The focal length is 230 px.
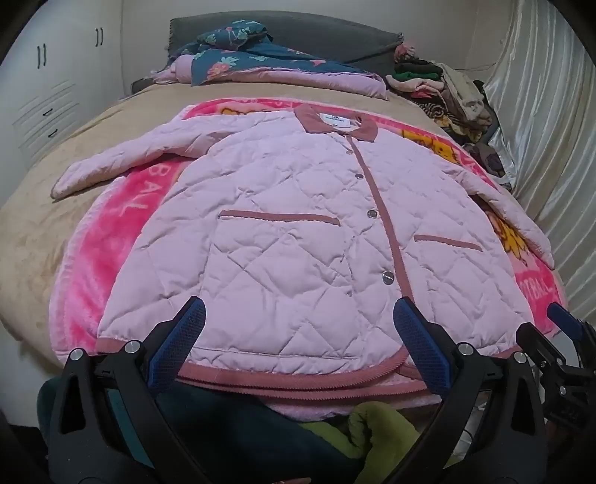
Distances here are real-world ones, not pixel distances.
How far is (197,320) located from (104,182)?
0.456m

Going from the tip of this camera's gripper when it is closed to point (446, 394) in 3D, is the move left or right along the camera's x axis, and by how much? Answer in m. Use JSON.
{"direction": "right", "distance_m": 0.049}

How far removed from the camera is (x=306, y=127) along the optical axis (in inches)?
19.37

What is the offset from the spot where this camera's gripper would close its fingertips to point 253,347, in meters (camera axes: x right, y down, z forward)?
(-0.034, 0.050, 0.029)

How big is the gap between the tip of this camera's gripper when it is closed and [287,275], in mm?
81

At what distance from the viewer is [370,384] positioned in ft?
0.524

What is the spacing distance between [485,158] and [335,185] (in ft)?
5.443

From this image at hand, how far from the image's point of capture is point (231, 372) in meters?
0.144

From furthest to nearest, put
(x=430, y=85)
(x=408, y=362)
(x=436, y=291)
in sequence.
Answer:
(x=430, y=85)
(x=436, y=291)
(x=408, y=362)

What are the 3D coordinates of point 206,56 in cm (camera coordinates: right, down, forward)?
(-57.1, -112.6, 101.5)

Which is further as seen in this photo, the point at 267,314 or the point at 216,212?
the point at 216,212

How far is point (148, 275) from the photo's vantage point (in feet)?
0.585

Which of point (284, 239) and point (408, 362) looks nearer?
point (408, 362)

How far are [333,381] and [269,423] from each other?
0.062 metres

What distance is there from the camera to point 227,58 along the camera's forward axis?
1.007 meters

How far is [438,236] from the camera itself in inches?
11.00

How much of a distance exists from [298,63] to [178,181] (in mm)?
1297

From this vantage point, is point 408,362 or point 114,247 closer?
point 408,362

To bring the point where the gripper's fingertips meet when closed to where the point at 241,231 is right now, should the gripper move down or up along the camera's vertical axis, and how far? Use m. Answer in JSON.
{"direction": "up", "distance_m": 0.040}

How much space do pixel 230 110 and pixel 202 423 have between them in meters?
0.723

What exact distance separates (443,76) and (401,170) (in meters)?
1.756

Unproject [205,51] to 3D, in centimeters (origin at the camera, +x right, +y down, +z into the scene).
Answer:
(-60.0, -120.6, 103.7)

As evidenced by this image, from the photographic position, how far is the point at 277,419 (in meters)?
0.139

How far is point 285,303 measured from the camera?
0.192 m

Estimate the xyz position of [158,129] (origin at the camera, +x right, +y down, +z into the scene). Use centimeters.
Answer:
(-32.1, -24.8, 41.6)

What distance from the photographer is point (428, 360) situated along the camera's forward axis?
0.223 feet

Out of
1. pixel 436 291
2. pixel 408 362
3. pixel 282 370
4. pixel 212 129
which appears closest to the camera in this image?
pixel 282 370
